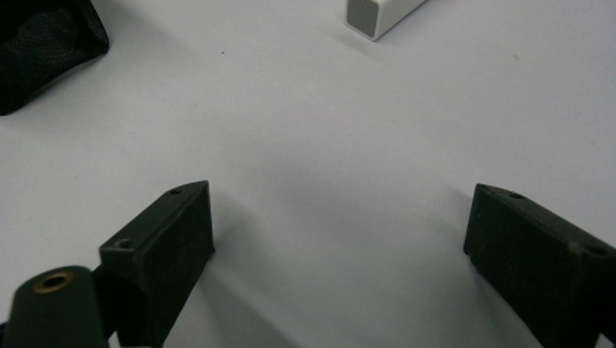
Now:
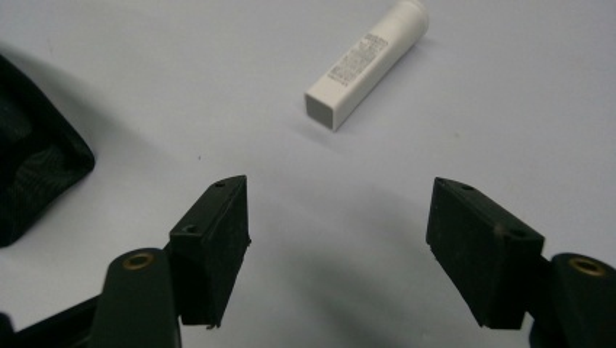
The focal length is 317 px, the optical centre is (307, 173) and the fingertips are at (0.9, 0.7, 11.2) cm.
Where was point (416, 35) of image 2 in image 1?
out of view
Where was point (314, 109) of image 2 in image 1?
[356, 7]
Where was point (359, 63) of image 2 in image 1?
out of view
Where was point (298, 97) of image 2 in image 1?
[339, 5]
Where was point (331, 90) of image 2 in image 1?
out of view
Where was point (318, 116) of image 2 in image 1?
[359, 22]
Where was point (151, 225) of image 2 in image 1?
[163, 115]
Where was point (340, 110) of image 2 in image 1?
[386, 11]
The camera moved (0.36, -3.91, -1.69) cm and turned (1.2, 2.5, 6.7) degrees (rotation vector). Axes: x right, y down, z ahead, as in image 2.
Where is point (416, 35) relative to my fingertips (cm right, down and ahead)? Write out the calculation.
In image 1: out of view, so can't triangulate
Estimated depth ~ 17.7 cm
Right of the camera = (x - centre x) * depth / focal length = (416 - 307) * 17.7 / 317 = 6.1 cm
Down from the camera = (y - centre y) * depth / focal length = (35 - 173) * 17.7 / 317 = -7.7 cm
Offset = (right, down, depth) - fingertips = (6.1, -7.7, 17.7) - (0.9, 0.7, 11.2) = (5.2, -8.4, 6.5) cm
Would closing now pinch that exact spot? no
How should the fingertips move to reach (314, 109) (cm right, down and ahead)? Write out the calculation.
In image 1: (356, 7)
Lens distortion: small
Corrected for the turn = (356, 7) rotated by (-1.2, -2.5, -6.7) degrees = (323, 12)
Disparity in y = 12 - 109 = -97 px
Pixels from centre = 12 - 173 = -161 px
Depth = (focal length * move down - pixels from centre * move ahead) / disparity = (317 * (-3.91) - (-161) * (-1.69)) / (-97) = (-1239.47 - 272.09) / (-97) = -1511.56 / (-97) = 15.6 cm
Right of the camera = (x - centre x) * depth / focal length = (314 - 307) * 15.6 / 317 = 0.3 cm
Down from the camera = (y - centre y) * depth / focal length = (109 - 173) * 15.6 / 317 = -3.1 cm
Offset = (right, down, depth) - fingertips = (0.3, -3.1, 15.6) - (0.9, 0.7, 11.2) = (-0.6, -3.8, 4.4) cm
Would closing now pinch that exact spot? no
